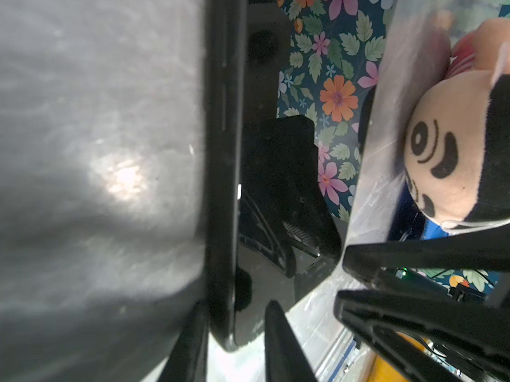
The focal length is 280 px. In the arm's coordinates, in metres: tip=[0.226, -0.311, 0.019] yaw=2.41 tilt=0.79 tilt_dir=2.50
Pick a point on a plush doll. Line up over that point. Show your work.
Plush doll: at (492, 141)
Spot straight below the gripper: (236, 319)
Offset right in the picture ≈ 0.165 m
Offset up in the picture ≈ 0.031 m
Picture right, in the arm's axes = (cos(yaw), sin(yaw)) = (cos(2.41), sin(2.41)) = (-0.744, 0.668)
Picture up, in the arm's axes = (-sin(yaw), cos(yaw)) = (-0.668, -0.744)
Move = offset right * picture right + offset up * picture up = 0.165 * (-0.744, 0.668) + 0.031 * (-0.668, -0.744) = (-0.143, 0.087) m
Goal = tip + move = (0.226, -0.311) + (-0.143, 0.087) = (0.083, -0.224) m
Length of the move = sqrt((-0.143)^2 + 0.087^2) = 0.167 m
Lined up already (within 0.02 m)? 0.167 >= 0.02, so no
